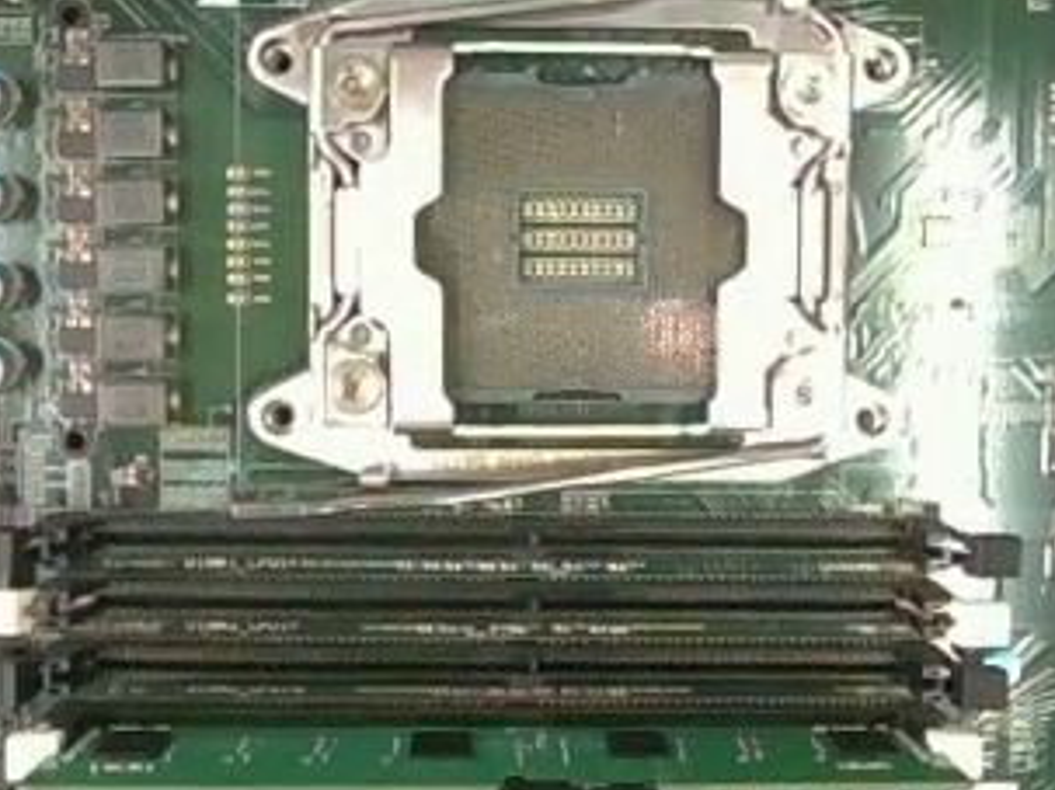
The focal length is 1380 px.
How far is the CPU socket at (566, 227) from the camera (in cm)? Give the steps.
True size ≈ 8.4 cm
Edges: (309, 229), (846, 225)
Apparent size = sqrt((846 - 309)^2 + (229 - 225)^2) = 537 px
Depth = focal length * true size / apparent size = 1380 * 8.4 / 537 = 21.6 cm
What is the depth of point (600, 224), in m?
0.216
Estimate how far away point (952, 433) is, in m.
0.222
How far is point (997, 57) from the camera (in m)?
0.218
